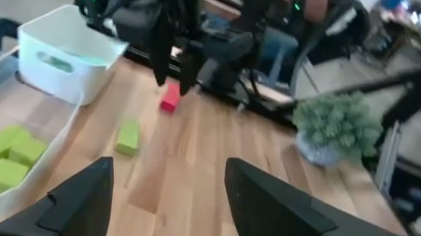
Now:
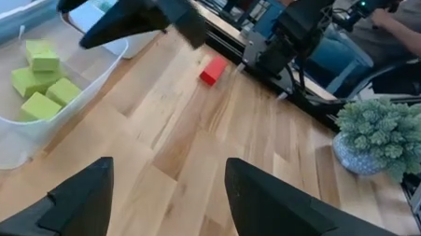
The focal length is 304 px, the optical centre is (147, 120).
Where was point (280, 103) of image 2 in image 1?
[240, 114]
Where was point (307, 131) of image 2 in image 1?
[270, 135]
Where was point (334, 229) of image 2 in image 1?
on the gripper
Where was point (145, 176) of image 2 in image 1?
[124, 217]
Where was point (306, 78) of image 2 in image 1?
[258, 86]
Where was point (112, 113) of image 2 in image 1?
[81, 161]
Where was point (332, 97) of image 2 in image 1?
[284, 97]
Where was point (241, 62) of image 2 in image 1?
[196, 83]
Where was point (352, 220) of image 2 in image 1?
on the gripper
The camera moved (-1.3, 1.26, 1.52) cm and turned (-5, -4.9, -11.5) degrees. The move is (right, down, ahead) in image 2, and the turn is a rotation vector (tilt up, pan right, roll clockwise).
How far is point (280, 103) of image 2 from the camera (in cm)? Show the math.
In image 1: (240, 114)
Lens distortion: small
With the camera's turn undone = (240, 114) rotated by (5, 4.9, 11.5) degrees = (271, 109)
Disparity in x = 271 - 280 = -9 px, too small to triangulate
Depth by eye ~ 61.3 cm
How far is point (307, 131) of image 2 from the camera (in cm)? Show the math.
In image 1: (270, 135)
Lens distortion: small
With the camera's turn undone = (270, 135) rotated by (5, 4.9, 11.5) degrees = (298, 136)
Disparity in x = 298 - 307 = -9 px, too small to triangulate
Depth by eye ~ 58.8 cm
